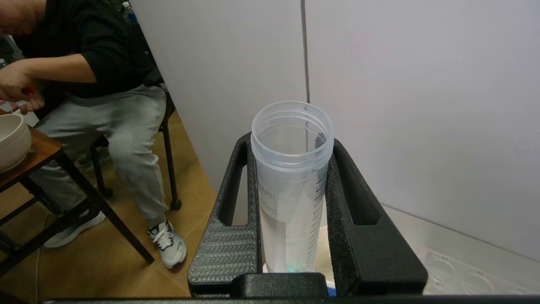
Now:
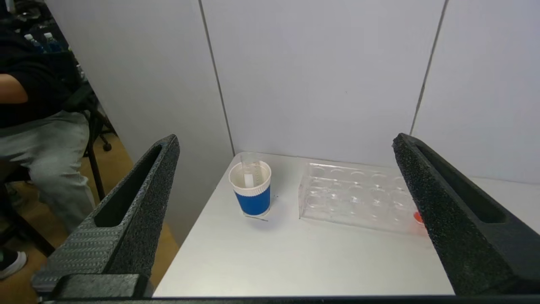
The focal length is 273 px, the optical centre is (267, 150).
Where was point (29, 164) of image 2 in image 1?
[109, 138]
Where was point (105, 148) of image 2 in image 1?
hidden
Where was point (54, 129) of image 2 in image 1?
[133, 104]
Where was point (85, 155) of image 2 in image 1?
[160, 130]
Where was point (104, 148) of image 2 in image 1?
hidden
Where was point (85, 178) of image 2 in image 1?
[156, 157]
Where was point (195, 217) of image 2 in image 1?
hidden
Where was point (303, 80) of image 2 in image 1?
[443, 119]
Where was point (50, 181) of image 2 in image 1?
[124, 158]
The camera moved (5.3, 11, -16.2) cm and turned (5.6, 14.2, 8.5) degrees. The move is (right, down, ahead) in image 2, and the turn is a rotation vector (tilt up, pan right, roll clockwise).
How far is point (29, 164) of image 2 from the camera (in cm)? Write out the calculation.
Same point in image 1: (109, 138)
Lens distortion: small
Corrected for the turn = (109, 138) rotated by (-5.6, -14.2, -8.5) degrees = (2, 199)
Disparity in y = 199 - 164 = 35 px
Pixels from centre = 199 - 150 = 49 px
Depth = (focal length × move down - pixels from centre × move ahead) / disparity = (273 × 11 - 49 × (-16.2)) / 35 = (3003 - (-793.8)) / 35 = 3796.8 / 35 = 108.5 cm
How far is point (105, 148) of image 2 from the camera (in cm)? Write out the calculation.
Same point in image 1: hidden, so can't triangulate
Depth by eye ≈ 236.2 cm
